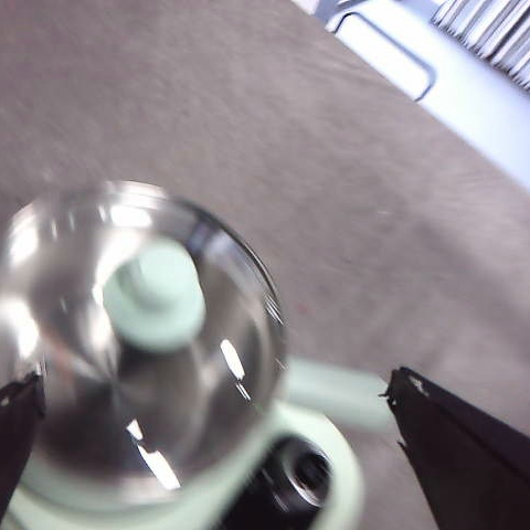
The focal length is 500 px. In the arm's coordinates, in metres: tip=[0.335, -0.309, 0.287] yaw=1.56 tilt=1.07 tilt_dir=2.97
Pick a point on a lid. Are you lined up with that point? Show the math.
Lid: pixel (161, 372)
Going straight down, the gripper lands at: (146, 507)
Gap right in the picture: about 0.000 m
Gap up in the picture: about 0.055 m
Picture right, in the arm's axes = (cos(yaw), sin(yaw)) = (cos(1.56), sin(1.56)) = (0.011, 1.000)
Picture up, in the arm's axes = (-sin(yaw), cos(yaw)) = (-1.000, 0.011)
Move = gap right * picture right + gap up * picture up = 0.000 * (0.011, 1.000) + 0.055 * (-1.000, 0.011) = (-0.055, 0.001) m
Target = tip + move = (0.335, -0.309) + (-0.055, 0.001) = (0.280, -0.308) m
Length of the move = sqrt((-0.055)^2 + 0.001^2) = 0.055 m
Lined up (within 0.02 m)? 0.055 >= 0.02, so no
